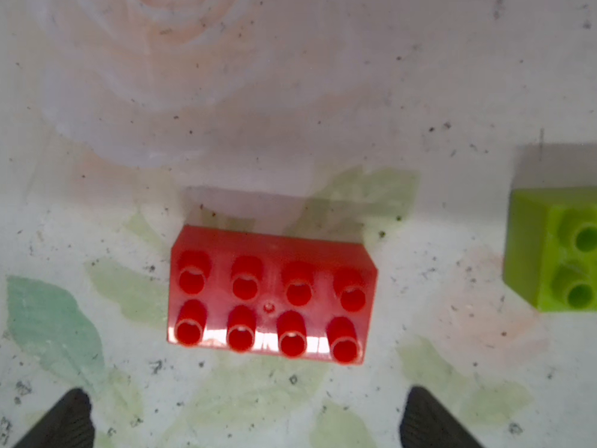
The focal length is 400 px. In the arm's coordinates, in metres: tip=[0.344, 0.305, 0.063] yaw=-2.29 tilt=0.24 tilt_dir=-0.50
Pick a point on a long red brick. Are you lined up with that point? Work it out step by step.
Long red brick: at (269, 295)
Where the gripper would land: (254, 324)
Gap right in the picture ~ 0.004 m
Gap up in the picture ~ 0.008 m
Picture right, in the arm's axes = (cos(yaw), sin(yaw)) = (cos(-2.29), sin(-2.29)) = (-0.659, -0.752)
Picture up, in the arm's axes = (-sin(yaw), cos(yaw)) = (0.752, -0.659)
Move = gap right * picture right + gap up * picture up = 0.004 * (-0.659, -0.752) + 0.008 * (0.752, -0.659) = (0.003, -0.008) m
Target = tip + move = (0.344, 0.305) + (0.003, -0.008) = (0.347, 0.297) m
Length of the move = sqrt(0.003**2 + (-0.008)**2) = 0.009 m
Lined up (within 0.02 m)? 0.009 < 0.02, so yes
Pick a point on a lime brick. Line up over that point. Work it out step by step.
Lime brick: at (584, 249)
Where the gripper would land: (254, 324)
Gap right in the picture ~ 0.095 m
Gap up in the picture ~ 0.026 m
Picture right, in the arm's axes = (cos(yaw), sin(yaw)) = (cos(-2.29), sin(-2.29)) = (-0.659, -0.752)
Picture up, in the arm's axes = (-sin(yaw), cos(yaw)) = (0.752, -0.659)
Move = gap right * picture right + gap up * picture up = 0.095 * (-0.659, -0.752) + 0.026 * (0.752, -0.659) = (-0.043, -0.089) m
Target = tip + move = (0.344, 0.305) + (-0.043, -0.089) = (0.301, 0.216) m
Length of the move = sqrt((-0.043)**2 + (-0.089)**2) = 0.099 m
Lined up to begin with (within 0.02 m)? 0.099 >= 0.02, so no
